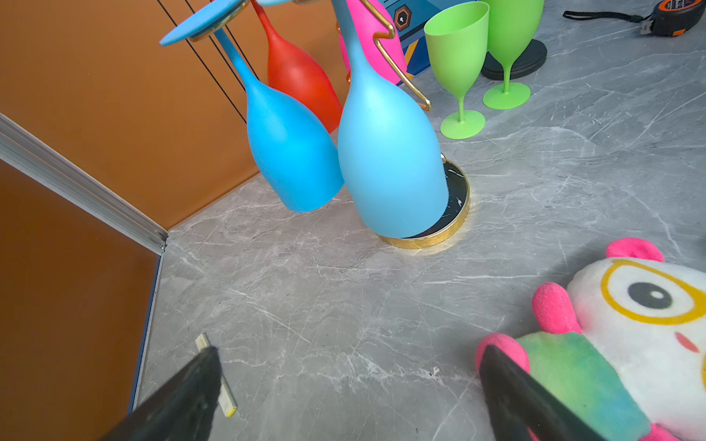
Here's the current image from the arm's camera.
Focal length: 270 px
Prompt: does the thin stick @ column 228, row 402 exceed 0.2 m in distance from the camera
(yes/no)
Response: yes

Prompt: does the surface at column 169, row 256 exceed 0.3 m in distance from the camera
(yes/no)
Response: yes

Prompt: does the surface at column 333, row 281 exceed 0.17 m in distance from the camera
(yes/no)
Response: yes

Prompt: does the surface at column 299, row 412 exceed 0.23 m in distance from the camera
(yes/no)
Response: yes

Prompt: does the surface at column 153, row 409 exceed 0.04 m in distance from the camera
(yes/no)
Response: yes

